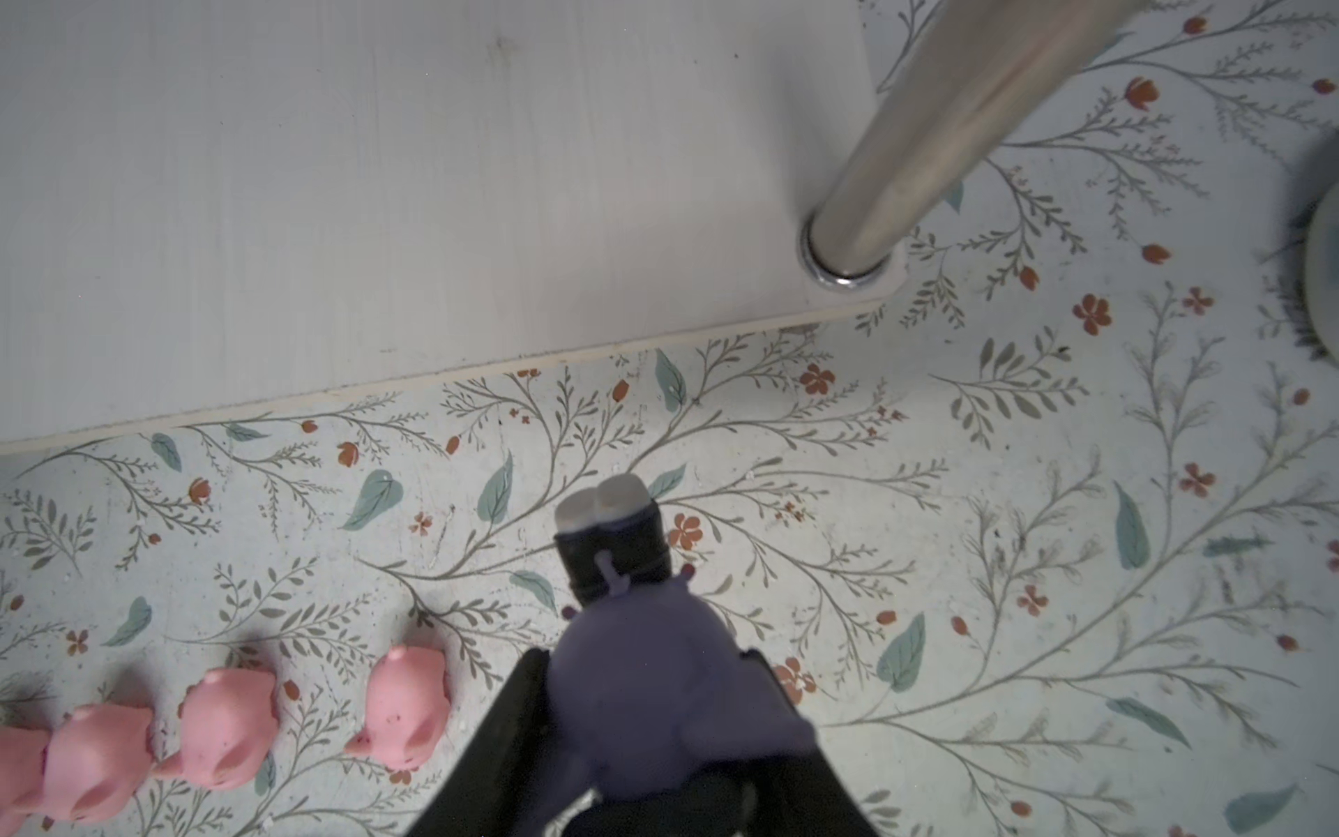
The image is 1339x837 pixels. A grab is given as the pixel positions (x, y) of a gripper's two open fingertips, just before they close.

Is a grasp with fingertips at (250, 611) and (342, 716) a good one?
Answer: No

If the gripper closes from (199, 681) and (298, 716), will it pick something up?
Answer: Yes

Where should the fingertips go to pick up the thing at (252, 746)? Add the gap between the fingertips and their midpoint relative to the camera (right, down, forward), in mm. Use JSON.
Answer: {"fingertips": [[202, 662], [288, 776]], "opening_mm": 64, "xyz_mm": [-182, 132, 213]}

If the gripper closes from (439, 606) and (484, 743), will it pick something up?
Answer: No

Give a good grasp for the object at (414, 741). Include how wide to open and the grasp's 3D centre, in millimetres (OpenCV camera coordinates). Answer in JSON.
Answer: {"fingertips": [[362, 683], [474, 705]], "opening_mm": 53, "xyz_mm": [-101, 119, 209]}

